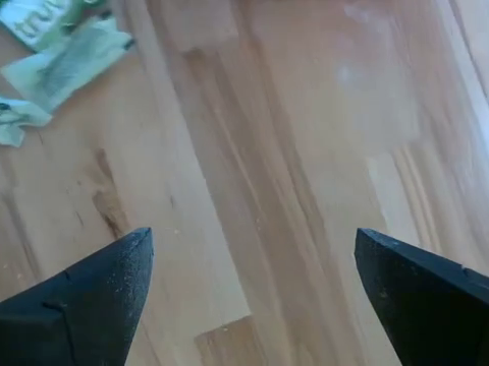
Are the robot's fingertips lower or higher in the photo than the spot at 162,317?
In the photo, the robot's fingertips appear higher than the spot at 162,317.
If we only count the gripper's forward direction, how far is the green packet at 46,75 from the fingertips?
Roughly 79 mm ahead of the tips.
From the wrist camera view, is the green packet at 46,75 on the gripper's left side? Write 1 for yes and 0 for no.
1
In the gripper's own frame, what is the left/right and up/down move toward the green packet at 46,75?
You'd move 102 mm to the left and 49 mm up.
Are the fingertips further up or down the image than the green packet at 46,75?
In the image, the fingertips appear further down.
